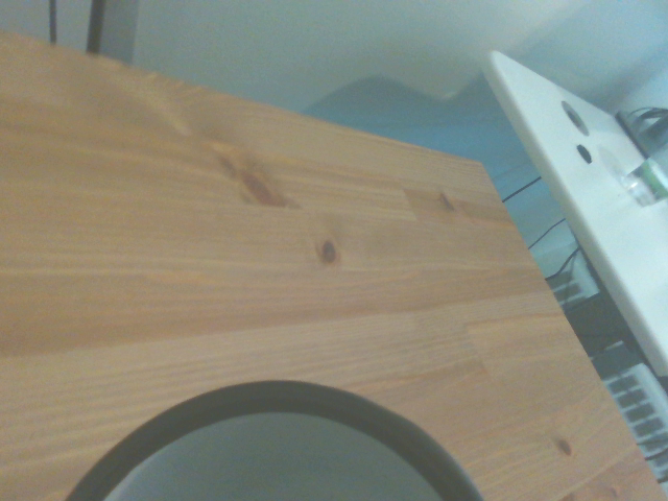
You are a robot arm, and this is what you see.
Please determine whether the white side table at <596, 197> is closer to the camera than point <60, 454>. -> Nope
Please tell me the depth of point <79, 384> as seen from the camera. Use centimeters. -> Point <79, 384> sits about 25 cm away.
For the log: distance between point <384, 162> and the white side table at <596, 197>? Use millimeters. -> About 526 mm, straight-line.
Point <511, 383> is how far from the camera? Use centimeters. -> 48 cm.
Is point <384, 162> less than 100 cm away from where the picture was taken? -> Yep
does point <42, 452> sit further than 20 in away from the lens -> Nope
